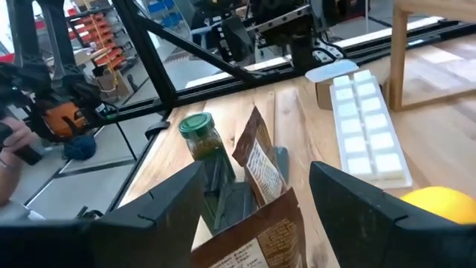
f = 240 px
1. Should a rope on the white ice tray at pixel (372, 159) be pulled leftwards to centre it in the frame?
Yes
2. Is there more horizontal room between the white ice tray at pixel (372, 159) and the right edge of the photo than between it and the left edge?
No
